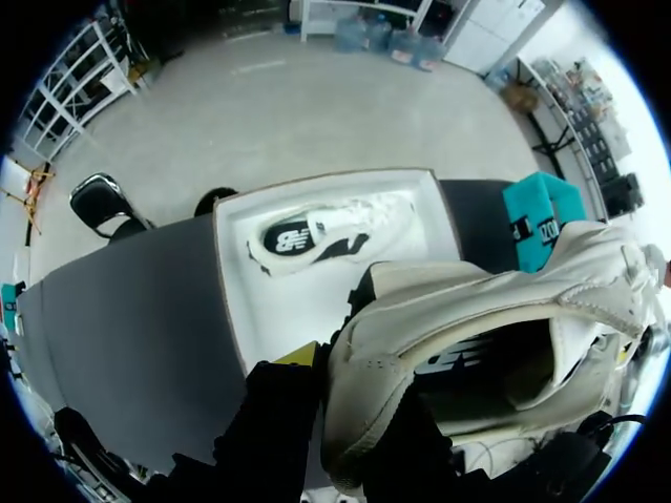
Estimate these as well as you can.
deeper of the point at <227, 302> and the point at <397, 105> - The point at <397, 105>.
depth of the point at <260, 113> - 131 cm.
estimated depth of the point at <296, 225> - 32 cm.
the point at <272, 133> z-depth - 129 cm.
